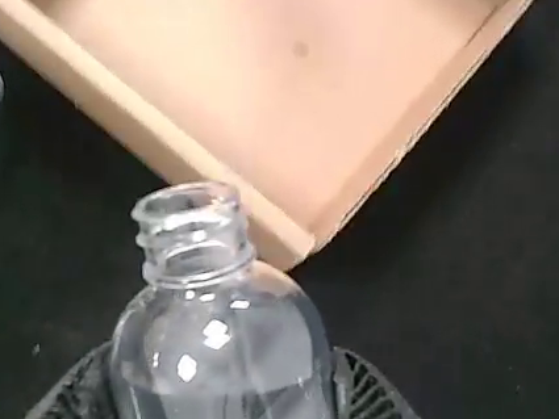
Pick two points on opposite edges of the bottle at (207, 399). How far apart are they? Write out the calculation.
True span ≈ 4.2 cm
Edge pixels: (116, 401), (332, 397)
Span in the image = √((332 - 116)² + (401 - 397)²) = 216 px
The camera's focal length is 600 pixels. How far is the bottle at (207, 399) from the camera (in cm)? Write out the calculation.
Distance = focal length × true span / span in the image = 600 × 4.2 / 216 = 11.7 cm
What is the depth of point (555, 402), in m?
0.233
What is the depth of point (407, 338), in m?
0.231
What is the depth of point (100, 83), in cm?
17.5
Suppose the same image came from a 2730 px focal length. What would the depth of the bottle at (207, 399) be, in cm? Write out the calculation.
Distance = focal length × true span / span in the image = 2730 × 4.2 / 216 = 53.1 cm
